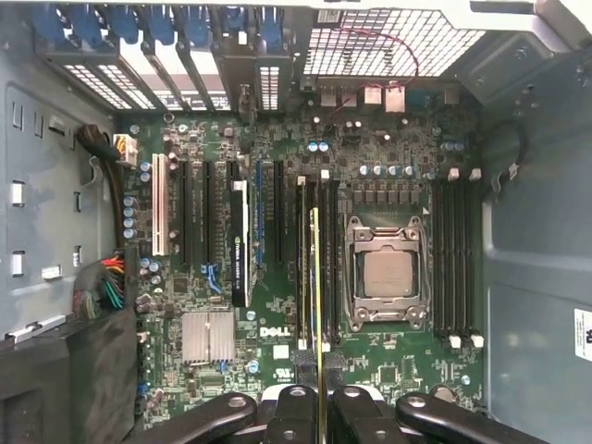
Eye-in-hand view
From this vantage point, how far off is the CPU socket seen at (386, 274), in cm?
Around 32.4 centimetres.
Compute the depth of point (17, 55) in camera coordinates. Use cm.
19.7 centimetres.
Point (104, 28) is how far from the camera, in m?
The depth is 0.208 metres.
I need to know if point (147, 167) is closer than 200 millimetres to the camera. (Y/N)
N
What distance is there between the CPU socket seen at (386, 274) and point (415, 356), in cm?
Roughly 8.2 centimetres in a straight line.
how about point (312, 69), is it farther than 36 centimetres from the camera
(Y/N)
N
